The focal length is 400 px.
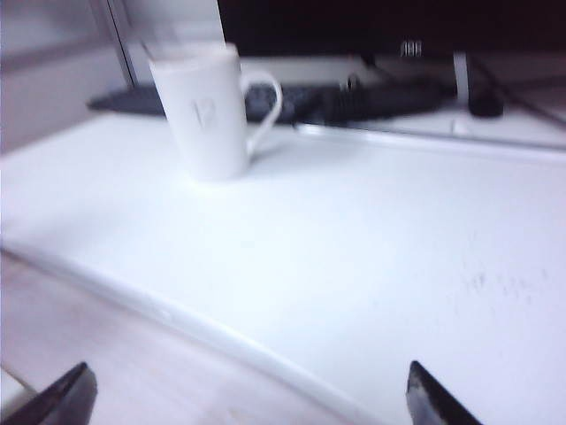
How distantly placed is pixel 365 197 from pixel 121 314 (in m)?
0.22

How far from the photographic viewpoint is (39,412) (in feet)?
0.25

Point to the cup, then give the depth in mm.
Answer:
[208, 110], 377 mm

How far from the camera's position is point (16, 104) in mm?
793

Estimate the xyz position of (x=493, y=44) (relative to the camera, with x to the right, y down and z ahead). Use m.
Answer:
(0.201, -0.163, 0.397)

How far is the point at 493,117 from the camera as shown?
47.5 centimetres

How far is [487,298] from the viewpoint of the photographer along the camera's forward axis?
0.24 m

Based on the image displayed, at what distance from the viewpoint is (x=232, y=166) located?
0.42 metres

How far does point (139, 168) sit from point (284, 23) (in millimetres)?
256

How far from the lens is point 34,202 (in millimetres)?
426

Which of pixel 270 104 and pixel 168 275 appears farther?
pixel 270 104

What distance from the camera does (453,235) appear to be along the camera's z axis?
0.974ft

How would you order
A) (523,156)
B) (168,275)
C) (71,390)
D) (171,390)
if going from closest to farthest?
(71,390)
(171,390)
(168,275)
(523,156)

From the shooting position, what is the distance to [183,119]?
0.39m

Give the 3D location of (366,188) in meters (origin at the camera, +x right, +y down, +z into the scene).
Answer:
(0.073, -0.021, 0.373)

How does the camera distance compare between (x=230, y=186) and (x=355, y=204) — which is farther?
(x=230, y=186)

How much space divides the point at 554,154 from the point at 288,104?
0.31 metres

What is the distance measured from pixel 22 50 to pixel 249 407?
0.87 m
